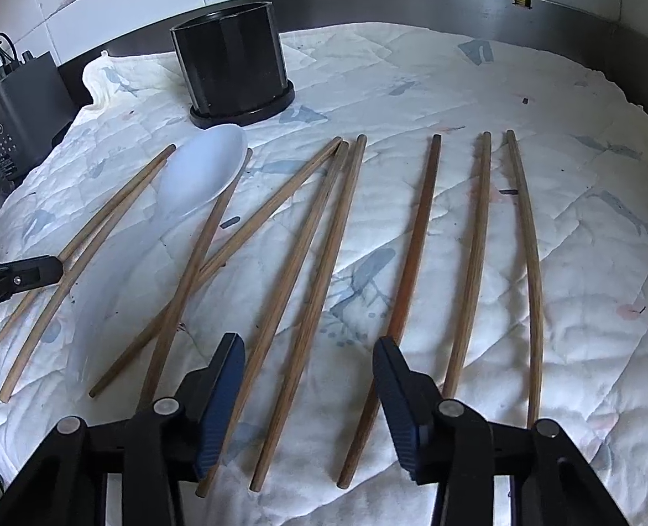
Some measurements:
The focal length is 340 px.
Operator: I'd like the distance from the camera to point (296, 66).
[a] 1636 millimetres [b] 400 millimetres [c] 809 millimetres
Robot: b
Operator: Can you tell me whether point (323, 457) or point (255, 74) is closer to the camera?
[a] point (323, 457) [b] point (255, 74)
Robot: a
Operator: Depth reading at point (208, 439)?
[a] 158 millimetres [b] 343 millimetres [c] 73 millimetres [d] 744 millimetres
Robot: c
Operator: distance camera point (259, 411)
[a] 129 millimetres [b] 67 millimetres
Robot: a
